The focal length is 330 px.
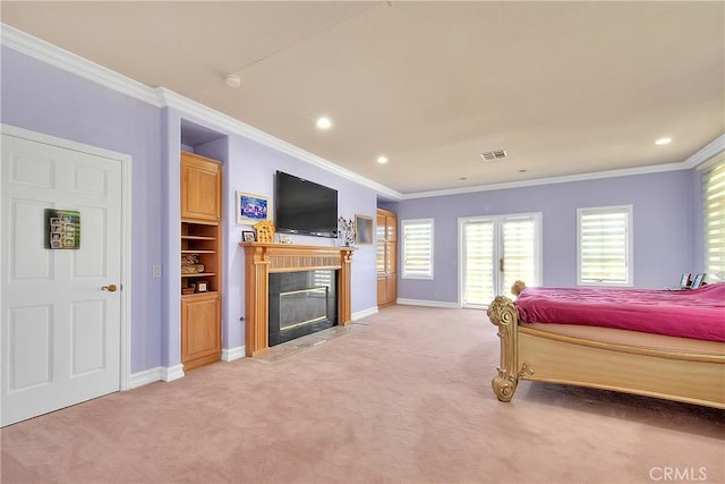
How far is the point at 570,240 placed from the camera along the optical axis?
245 inches

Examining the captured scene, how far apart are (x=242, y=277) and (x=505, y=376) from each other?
2.93 meters

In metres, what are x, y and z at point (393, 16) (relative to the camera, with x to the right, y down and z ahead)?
(0.19, -1.39, 2.07)

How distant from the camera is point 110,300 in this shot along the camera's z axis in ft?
9.30

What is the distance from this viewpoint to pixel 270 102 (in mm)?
3271

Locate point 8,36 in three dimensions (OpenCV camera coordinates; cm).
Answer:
(-240, -139, 227)

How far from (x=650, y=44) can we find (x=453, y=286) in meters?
5.62

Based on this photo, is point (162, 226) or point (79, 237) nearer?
point (79, 237)

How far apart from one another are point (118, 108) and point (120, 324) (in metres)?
1.88

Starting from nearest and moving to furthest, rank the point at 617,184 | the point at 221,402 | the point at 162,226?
1. the point at 221,402
2. the point at 162,226
3. the point at 617,184

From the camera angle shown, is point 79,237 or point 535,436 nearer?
point 535,436

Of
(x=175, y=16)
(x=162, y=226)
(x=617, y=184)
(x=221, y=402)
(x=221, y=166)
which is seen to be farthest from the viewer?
(x=617, y=184)

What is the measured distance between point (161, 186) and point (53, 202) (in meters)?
0.83

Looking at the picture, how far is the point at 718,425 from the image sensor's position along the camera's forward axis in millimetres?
2316

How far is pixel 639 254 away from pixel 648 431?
454 centimetres

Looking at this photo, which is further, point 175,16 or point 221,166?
point 221,166

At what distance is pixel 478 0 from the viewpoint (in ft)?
6.30

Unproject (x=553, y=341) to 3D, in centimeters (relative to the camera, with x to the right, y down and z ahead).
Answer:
(153, 80, 268)

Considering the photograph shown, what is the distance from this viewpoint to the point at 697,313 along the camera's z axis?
7.60 feet

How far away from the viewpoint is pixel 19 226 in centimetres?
236

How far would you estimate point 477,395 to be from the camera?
2.83 meters

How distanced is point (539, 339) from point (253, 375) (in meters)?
2.62

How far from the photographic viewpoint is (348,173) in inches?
232
